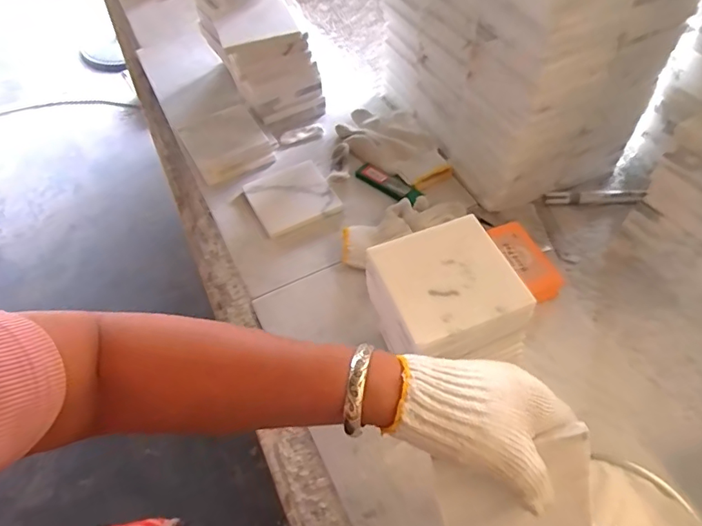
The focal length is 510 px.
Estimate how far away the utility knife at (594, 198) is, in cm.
65.1
